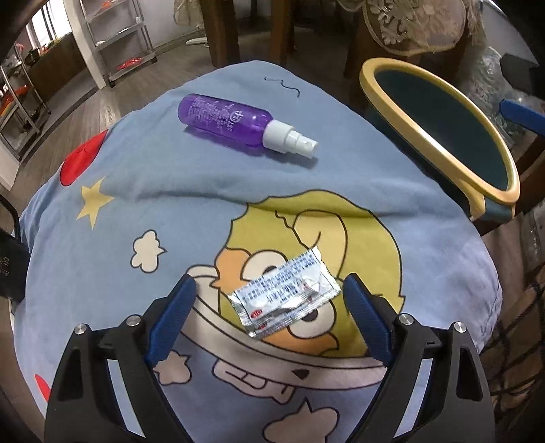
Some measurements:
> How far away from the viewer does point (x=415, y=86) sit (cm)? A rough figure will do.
22
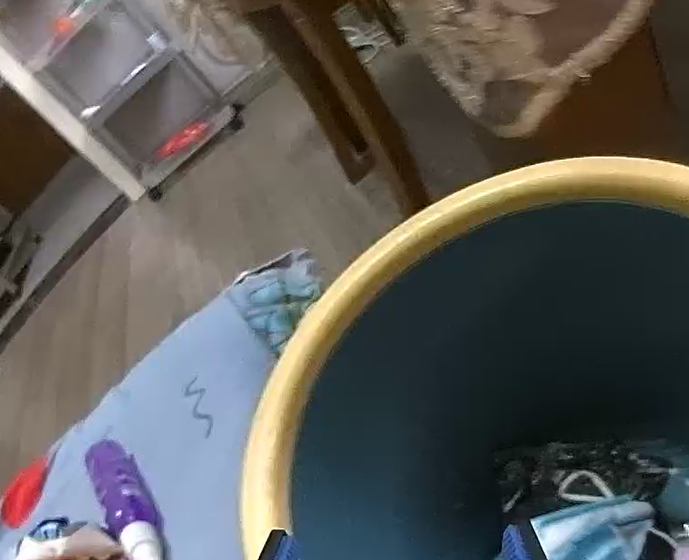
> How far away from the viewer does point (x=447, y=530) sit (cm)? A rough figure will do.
33
